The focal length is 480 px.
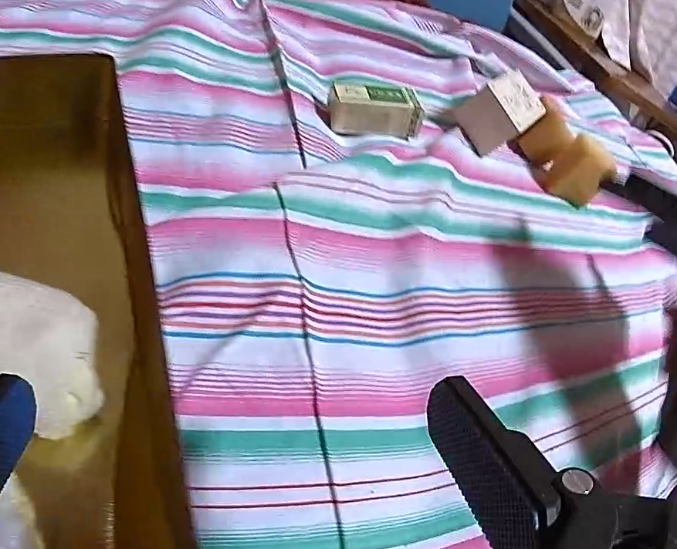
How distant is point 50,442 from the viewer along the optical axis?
0.510 feet

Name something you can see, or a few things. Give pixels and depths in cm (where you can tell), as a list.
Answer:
- cluttered wooden shelf (642, 70)
- rolled white cloth (9, 325): 13.1 cm
- gold tin (148, 286): 15.8 cm
- white box (499, 109): 38.3 cm

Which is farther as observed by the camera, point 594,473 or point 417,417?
point 594,473

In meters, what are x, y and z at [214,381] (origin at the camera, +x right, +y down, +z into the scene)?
(-0.052, 0.047, 0.196)

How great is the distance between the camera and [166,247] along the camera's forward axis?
22.5 centimetres

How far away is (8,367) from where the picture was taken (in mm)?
126

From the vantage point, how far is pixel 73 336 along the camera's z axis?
14.3cm

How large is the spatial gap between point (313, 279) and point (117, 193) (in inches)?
4.43

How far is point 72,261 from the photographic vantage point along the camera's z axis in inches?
8.12

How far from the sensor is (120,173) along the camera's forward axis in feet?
0.69

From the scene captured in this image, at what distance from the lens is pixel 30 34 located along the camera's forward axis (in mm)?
299

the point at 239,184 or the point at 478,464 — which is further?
the point at 239,184

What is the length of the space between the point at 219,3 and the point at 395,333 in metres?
0.36

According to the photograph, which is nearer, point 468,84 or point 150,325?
point 150,325

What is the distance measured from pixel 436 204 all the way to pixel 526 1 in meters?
1.29

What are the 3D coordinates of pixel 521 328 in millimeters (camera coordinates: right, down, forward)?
(122, 36, 295)

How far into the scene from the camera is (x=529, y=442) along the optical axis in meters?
0.09

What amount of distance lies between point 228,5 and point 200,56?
124 millimetres
